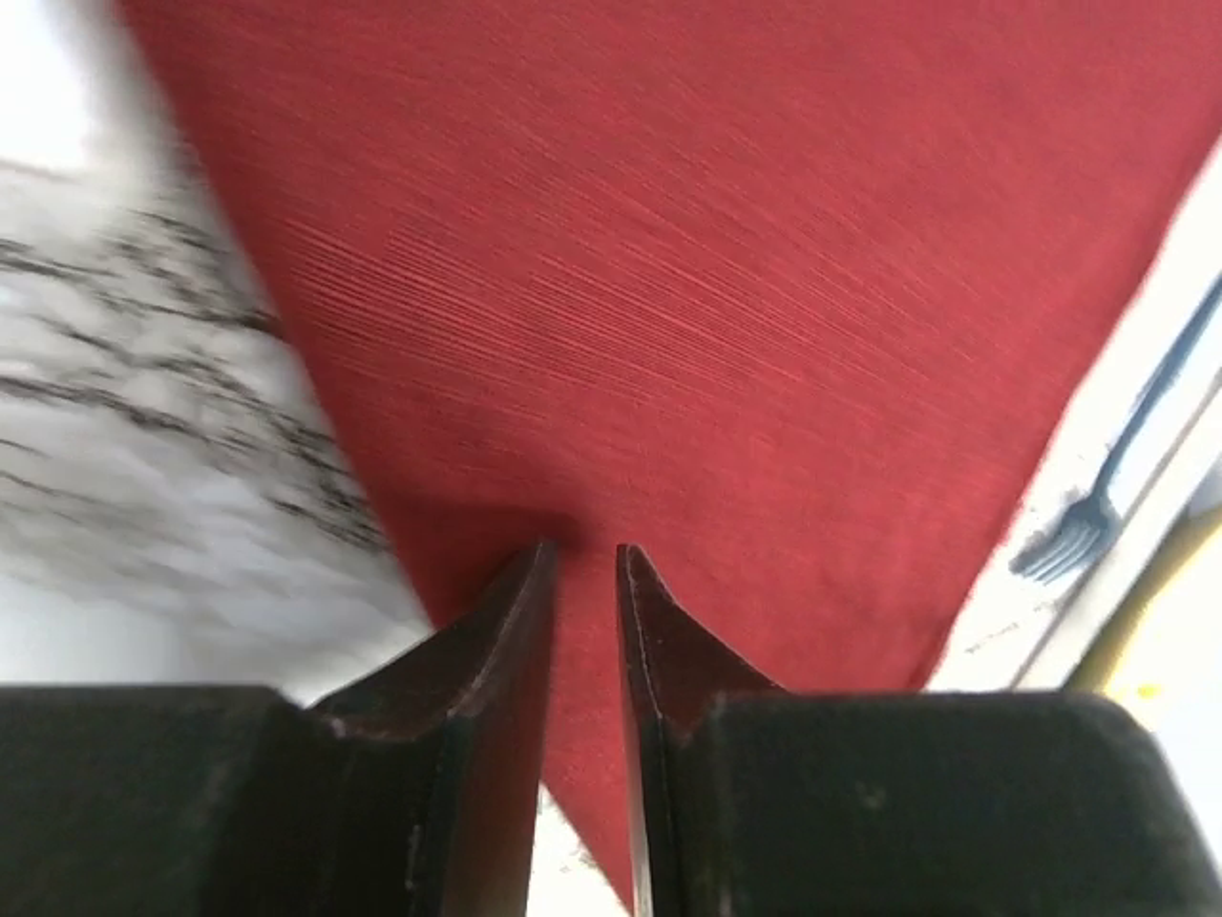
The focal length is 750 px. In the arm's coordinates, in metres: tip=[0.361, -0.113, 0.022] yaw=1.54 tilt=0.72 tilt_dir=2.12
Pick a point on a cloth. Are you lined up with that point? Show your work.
Cloth: pixel (739, 287)
Going straight down, the gripper lands at: (569, 550)
Offset right in the picture: about 0.042 m
Offset up in the picture: about 0.047 m
Picture right, in the arm's axes = (cos(yaw), sin(yaw)) = (cos(1.54), sin(1.54)) = (0.031, 1.000)
Picture up, in the arm's axes = (-sin(yaw), cos(yaw)) = (-1.000, 0.031)
Move = offset right * picture right + offset up * picture up = 0.042 * (0.031, 1.000) + 0.047 * (-1.000, 0.031) = (-0.046, 0.043) m
New position = tip + move = (0.361, -0.113) + (-0.046, 0.043) = (0.315, -0.070) m
Distance to move = sqrt((-0.046)^2 + 0.043^2) = 0.063 m
Lined up (within 0.02 m)? 0.063 >= 0.02, so no
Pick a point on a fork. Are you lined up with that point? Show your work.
Fork: pixel (1089, 526)
Going straight down, the gripper lands at: (569, 550)
Offset right in the picture: about 0.286 m
Offset up in the picture: about -0.106 m, ignoring height (the point only appears above the landing spot because of the viewpoint)
Picture right, in the arm's axes = (cos(yaw), sin(yaw)) = (cos(1.54), sin(1.54)) = (0.031, 1.000)
Picture up, in the arm's axes = (-sin(yaw), cos(yaw)) = (-1.000, 0.031)
Move = offset right * picture right + offset up * picture up = 0.286 * (0.031, 1.000) + (-0.106) * (-1.000, 0.031) = (0.115, 0.283) m
New position = tip + move = (0.361, -0.113) + (0.115, 0.283) = (0.476, 0.170) m
Distance to move = sqrt(0.115^2 + 0.283^2) = 0.305 m
Lined up (within 0.02 m)? 0.305 >= 0.02, so no
